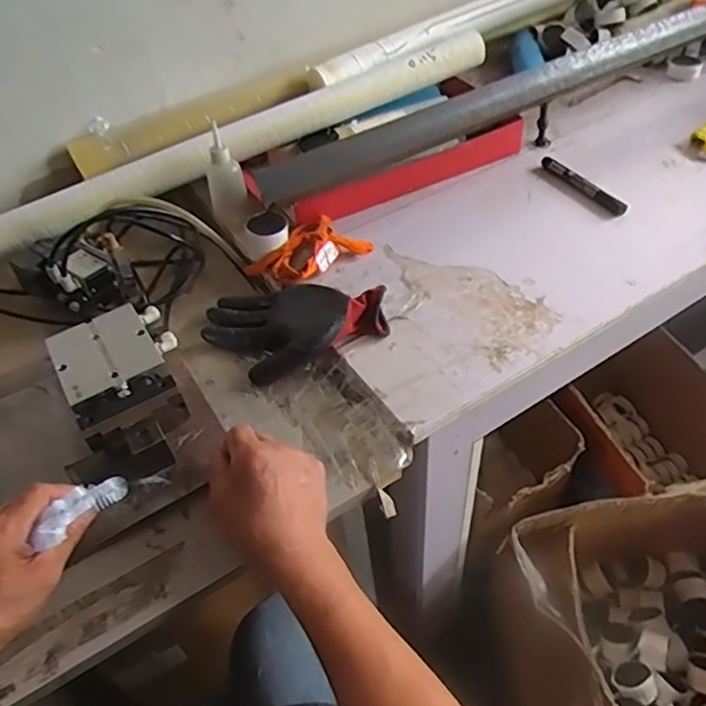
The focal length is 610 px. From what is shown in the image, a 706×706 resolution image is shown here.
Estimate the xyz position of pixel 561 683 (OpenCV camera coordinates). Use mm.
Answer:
(293, 463, 857)

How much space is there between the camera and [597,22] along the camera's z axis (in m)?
1.126

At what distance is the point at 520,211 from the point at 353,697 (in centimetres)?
62.7

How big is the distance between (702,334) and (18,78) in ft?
4.992

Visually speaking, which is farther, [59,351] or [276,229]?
[276,229]

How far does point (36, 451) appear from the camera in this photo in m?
0.595

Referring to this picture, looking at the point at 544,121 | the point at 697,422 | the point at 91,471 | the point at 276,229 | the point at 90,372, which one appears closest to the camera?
the point at 91,471

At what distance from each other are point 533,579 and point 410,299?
451 millimetres

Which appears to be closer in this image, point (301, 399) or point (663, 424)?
point (301, 399)

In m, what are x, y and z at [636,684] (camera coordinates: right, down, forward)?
(0.414, 0.485, 0.894)

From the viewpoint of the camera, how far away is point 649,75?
1.065m

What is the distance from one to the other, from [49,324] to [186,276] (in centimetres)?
17.0

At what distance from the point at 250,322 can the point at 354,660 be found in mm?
388

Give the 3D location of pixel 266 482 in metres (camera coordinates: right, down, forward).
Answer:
(-0.069, 0.103, 0.486)

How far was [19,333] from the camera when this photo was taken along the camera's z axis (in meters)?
0.746

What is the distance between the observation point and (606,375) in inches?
54.82

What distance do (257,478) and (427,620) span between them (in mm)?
689

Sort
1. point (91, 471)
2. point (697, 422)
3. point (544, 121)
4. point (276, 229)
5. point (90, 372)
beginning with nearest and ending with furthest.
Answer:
point (91, 471) < point (90, 372) < point (276, 229) < point (544, 121) < point (697, 422)

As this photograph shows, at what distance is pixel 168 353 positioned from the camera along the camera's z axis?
678 mm

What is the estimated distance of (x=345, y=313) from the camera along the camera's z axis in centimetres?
64.8

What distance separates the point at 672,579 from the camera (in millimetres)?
1062

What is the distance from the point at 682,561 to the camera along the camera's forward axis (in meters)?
1.071

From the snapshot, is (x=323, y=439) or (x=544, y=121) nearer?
(x=323, y=439)
